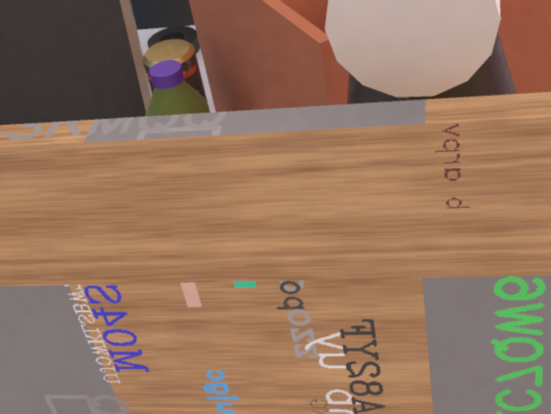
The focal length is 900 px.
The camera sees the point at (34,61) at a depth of 942 millimetres.
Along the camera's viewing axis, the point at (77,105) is 962 millimetres out.
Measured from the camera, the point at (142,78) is 949 millimetres away.
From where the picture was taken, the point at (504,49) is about 771 millimetres away.
